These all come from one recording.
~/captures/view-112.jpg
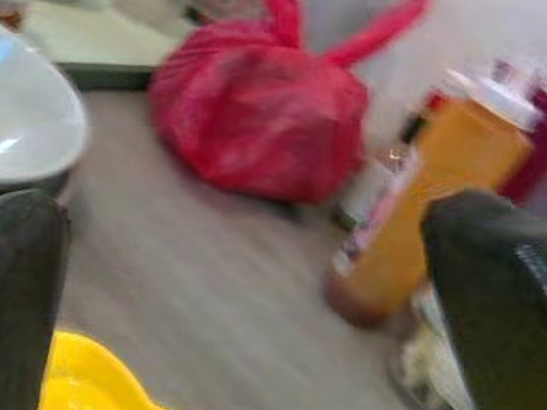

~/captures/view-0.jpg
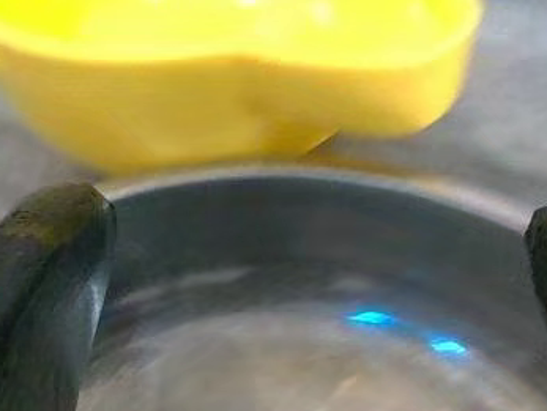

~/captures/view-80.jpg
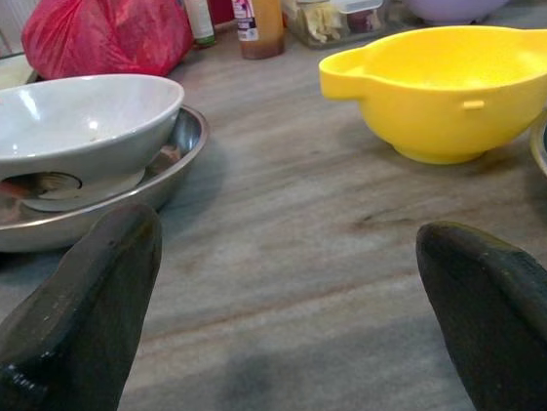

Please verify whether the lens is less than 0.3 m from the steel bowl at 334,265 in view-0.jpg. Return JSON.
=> {"result": true}
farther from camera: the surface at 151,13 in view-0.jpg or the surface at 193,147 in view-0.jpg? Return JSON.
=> {"result": "surface at 151,13 in view-0.jpg"}
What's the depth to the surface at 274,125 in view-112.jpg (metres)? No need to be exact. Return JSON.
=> {"result_m": 0.41}
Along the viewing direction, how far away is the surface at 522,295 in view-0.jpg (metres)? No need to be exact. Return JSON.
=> {"result_m": 0.12}
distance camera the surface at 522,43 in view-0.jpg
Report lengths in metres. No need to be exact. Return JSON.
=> {"result_m": 0.20}
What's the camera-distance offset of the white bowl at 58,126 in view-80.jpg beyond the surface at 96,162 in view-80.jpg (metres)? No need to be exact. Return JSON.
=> {"result_m": 0.08}
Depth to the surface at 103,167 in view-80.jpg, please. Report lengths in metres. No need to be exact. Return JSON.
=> {"result_m": 0.20}
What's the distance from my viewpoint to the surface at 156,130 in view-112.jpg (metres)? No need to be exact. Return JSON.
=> {"result_m": 0.44}
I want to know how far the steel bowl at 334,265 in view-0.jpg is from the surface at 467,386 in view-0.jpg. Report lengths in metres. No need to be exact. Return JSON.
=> {"result_m": 0.03}
